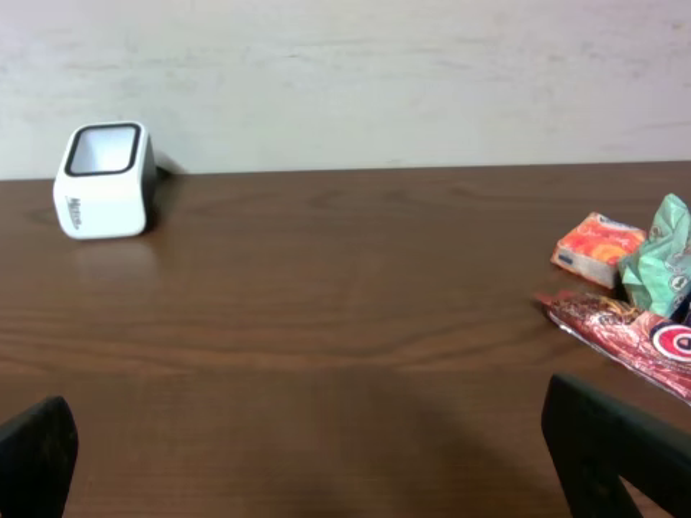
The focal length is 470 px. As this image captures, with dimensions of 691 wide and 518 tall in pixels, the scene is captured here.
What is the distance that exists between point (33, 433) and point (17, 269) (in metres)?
0.427

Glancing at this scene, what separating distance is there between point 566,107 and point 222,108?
1.339ft

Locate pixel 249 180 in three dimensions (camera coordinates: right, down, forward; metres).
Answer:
(-0.122, -0.099, 0.582)

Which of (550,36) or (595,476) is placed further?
(550,36)

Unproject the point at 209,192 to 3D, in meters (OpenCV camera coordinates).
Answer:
(-0.166, -0.081, 0.555)

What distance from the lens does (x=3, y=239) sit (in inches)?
18.05

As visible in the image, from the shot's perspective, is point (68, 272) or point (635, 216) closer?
point (68, 272)

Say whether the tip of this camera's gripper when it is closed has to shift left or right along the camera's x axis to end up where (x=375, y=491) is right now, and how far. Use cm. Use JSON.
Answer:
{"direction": "right", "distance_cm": 2.6}

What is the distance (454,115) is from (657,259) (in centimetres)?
29.0

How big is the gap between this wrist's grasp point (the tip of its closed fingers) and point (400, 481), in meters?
0.192

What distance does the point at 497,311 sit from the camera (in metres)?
0.383

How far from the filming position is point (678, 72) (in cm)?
56.6

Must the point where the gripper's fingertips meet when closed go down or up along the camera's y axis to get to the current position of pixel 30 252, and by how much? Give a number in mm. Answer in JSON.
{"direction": "up", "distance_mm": 41}

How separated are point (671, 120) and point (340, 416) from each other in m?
0.559

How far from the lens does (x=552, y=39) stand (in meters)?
0.535

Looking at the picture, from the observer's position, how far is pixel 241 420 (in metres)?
0.288

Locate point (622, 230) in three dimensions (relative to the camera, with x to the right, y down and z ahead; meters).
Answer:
(0.234, -0.024, 0.422)

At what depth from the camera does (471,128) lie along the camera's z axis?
1.916 feet

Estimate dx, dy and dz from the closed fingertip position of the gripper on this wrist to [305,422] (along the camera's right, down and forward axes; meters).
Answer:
(-0.014, 0.067, 0.195)

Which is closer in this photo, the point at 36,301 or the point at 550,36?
the point at 36,301

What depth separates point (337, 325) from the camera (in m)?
0.363

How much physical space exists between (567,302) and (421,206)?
0.662 ft

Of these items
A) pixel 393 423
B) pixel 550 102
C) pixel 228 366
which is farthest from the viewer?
pixel 550 102

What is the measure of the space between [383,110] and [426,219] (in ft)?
0.501

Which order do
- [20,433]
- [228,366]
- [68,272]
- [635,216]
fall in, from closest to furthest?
[20,433] < [228,366] < [68,272] < [635,216]

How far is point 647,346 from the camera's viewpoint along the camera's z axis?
0.329 meters

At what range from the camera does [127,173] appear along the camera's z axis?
1.436ft
